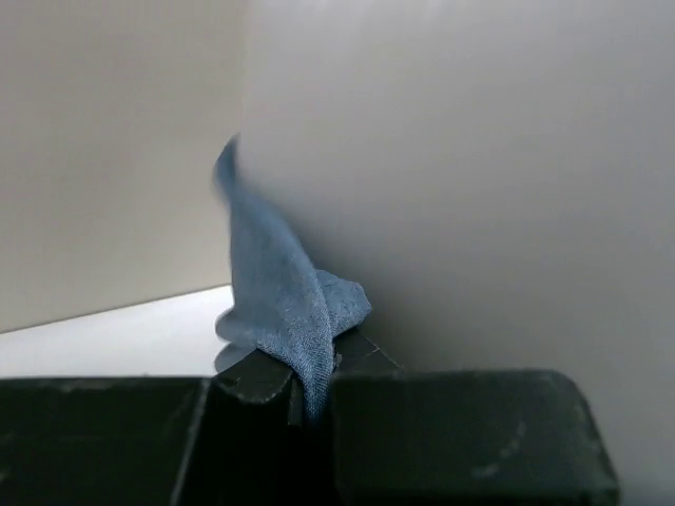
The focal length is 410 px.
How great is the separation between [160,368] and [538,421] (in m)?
0.729

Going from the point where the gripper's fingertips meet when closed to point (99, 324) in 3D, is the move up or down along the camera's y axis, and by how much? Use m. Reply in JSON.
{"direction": "down", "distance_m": 0.094}

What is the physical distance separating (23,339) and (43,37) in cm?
45.3

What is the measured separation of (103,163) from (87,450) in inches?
22.46

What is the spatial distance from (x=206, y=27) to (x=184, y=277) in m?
0.436

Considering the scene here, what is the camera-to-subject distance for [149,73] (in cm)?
46.4

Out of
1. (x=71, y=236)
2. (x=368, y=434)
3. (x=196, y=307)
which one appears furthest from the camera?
(x=196, y=307)

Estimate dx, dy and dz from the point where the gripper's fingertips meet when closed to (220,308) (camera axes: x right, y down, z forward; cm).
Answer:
(-22.0, 8.0, 65.2)

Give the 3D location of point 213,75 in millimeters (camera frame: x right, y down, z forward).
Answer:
(-152, -224, 503)

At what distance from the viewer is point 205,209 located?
0.660 meters

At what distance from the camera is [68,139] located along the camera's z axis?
0.470 meters

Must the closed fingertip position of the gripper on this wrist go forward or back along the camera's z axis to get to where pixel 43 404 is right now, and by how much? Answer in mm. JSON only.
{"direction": "back", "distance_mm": 116}

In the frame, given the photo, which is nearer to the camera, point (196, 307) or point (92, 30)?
point (92, 30)

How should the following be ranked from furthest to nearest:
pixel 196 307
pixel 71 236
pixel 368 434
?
pixel 196 307
pixel 71 236
pixel 368 434

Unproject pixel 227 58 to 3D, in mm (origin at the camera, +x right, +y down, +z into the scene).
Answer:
(-133, -241, 497)

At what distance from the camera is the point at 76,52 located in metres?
0.413

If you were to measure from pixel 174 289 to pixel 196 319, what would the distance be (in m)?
0.070

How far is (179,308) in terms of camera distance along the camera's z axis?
0.767m

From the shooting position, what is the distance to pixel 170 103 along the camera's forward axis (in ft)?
1.644

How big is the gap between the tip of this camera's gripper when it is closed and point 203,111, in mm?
464

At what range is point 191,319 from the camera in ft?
2.488

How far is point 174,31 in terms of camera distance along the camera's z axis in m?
0.445

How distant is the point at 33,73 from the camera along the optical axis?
407 mm

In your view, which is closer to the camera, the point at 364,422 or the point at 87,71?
the point at 364,422

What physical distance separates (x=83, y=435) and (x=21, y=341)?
75.6 cm

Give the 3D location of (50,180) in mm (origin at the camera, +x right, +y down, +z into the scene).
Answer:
(-346, -93, 494)

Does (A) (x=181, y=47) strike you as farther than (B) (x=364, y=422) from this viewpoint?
Yes
